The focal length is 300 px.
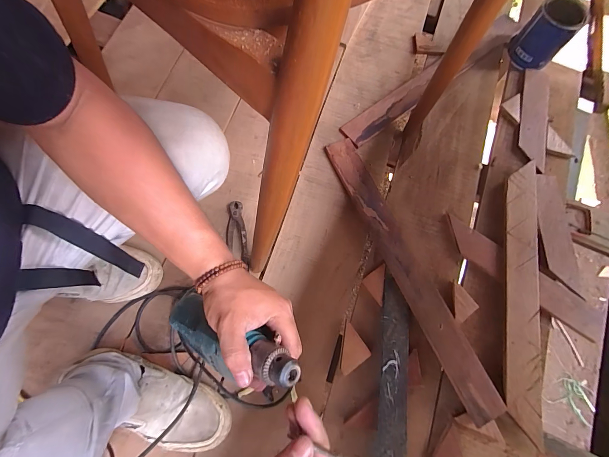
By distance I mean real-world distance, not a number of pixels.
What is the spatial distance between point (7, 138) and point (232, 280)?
0.973 feet

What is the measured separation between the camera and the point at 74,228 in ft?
1.130

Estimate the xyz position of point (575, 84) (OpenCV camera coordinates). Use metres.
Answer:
(0.706, -0.375, 0.790)

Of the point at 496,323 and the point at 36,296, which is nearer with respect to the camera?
the point at 36,296

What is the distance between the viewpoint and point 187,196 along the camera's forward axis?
1.039 ft

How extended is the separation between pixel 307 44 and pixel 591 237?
78.5 centimetres

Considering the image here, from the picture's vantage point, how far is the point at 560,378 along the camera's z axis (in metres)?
1.231

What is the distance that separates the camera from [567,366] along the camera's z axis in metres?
1.248

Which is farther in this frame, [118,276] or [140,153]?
[118,276]

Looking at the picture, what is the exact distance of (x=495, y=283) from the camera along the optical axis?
0.612 meters

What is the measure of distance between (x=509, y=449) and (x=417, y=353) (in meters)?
0.219

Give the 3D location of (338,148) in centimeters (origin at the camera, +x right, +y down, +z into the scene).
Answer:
(7.8, -18.2, 69.5)

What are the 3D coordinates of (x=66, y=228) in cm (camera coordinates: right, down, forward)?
(-26.5, 0.0, 33.8)

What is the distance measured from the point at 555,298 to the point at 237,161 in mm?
730

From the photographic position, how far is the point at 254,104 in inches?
11.51

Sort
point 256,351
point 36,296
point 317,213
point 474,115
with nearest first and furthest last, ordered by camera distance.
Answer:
point 256,351
point 36,296
point 317,213
point 474,115

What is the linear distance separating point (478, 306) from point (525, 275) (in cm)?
10.9

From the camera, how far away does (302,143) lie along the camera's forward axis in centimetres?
29.3

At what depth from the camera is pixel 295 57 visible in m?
0.221

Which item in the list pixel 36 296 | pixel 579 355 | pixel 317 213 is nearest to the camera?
pixel 36 296

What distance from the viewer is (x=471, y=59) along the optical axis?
0.786m

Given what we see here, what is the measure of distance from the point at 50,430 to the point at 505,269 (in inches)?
28.33

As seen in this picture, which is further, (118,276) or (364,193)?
(364,193)
